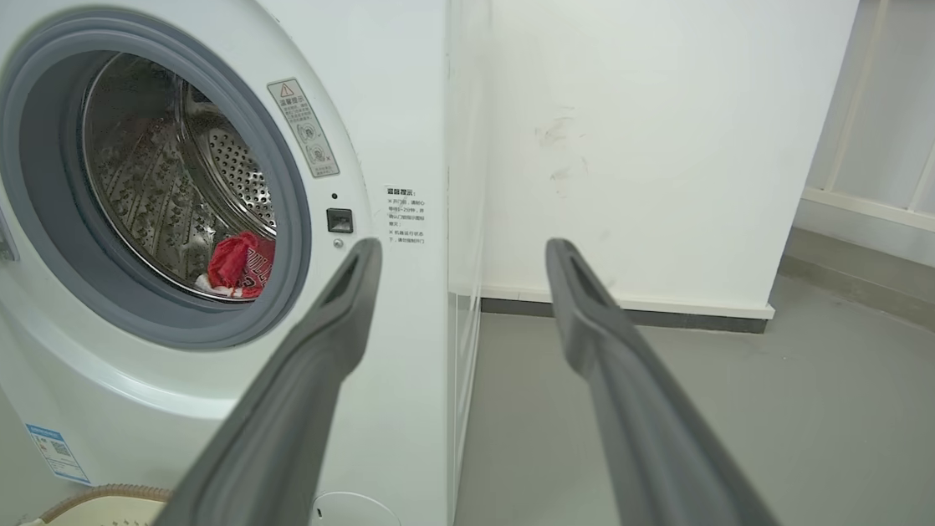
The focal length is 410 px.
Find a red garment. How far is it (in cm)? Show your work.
Pixel: (242, 262)
Edge pixels: (230, 293), (253, 234)
Size in the image = sqrt((253 - 230)**2 + (293 - 234)**2) = 63 px
Real size ~ 8.3 cm
Distance = focal length * real size / size in the image = 410 * 8.3 / 63 = 54.0 cm
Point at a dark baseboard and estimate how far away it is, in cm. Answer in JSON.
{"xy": [494, 305], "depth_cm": 109.2}
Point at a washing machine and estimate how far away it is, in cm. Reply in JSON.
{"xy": [208, 90], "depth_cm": 33.1}
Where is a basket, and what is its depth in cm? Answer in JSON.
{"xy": [114, 508], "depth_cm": 46.7}
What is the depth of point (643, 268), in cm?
98.5
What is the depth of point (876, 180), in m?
1.170
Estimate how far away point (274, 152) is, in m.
0.348
